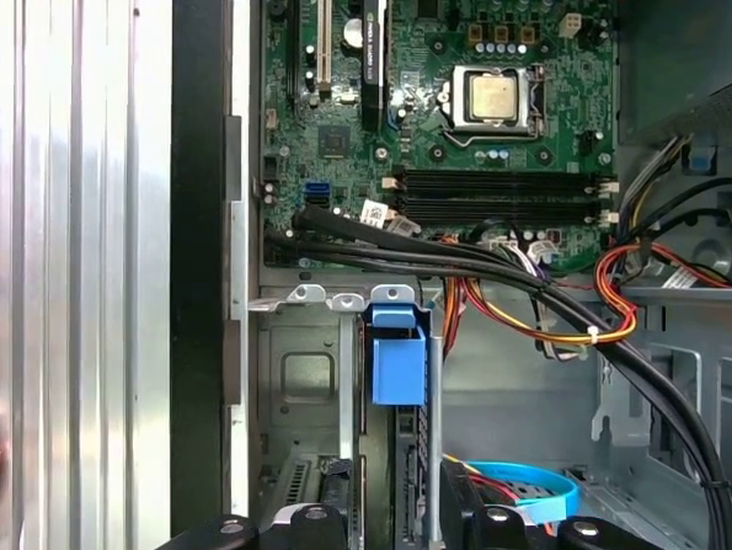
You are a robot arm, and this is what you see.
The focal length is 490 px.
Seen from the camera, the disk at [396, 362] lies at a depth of 7.6 inches.
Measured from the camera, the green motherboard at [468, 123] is 13.1 inches away.
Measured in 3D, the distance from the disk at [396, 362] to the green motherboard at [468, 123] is 8.1 inches.
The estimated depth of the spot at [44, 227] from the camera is 13.5 inches.
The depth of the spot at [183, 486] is 6.8 inches.
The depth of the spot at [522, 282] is 10.8 inches.
